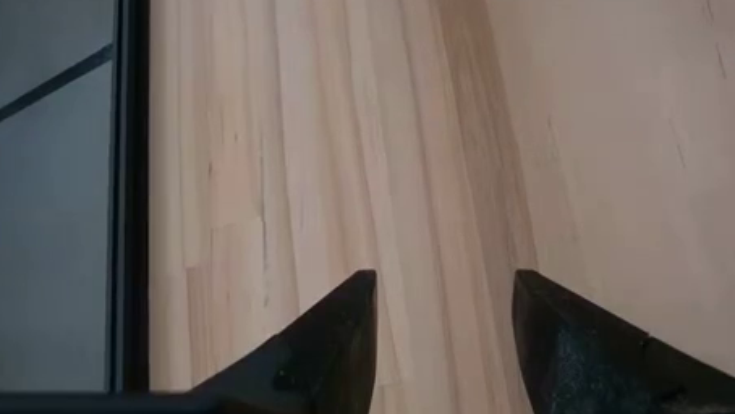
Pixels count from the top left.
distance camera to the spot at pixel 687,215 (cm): 21
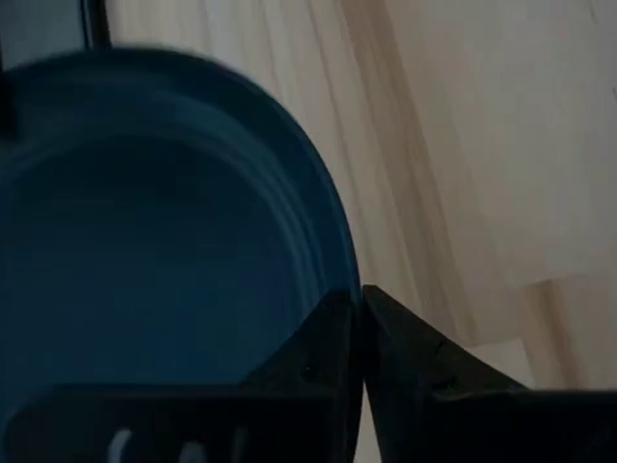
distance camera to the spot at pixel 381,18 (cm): 26
